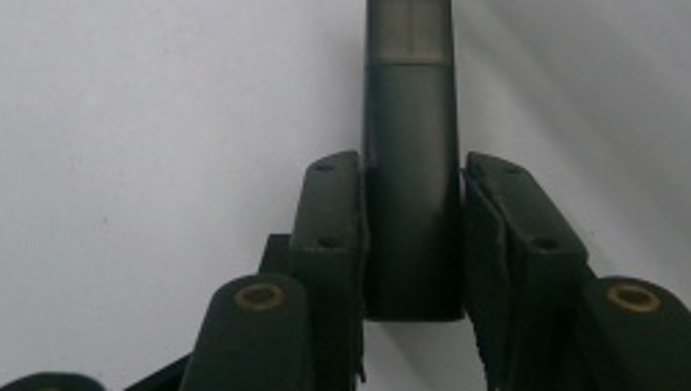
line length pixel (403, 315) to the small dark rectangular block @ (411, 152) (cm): 2.5
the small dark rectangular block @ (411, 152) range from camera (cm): 9.2
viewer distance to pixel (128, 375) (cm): 12.1
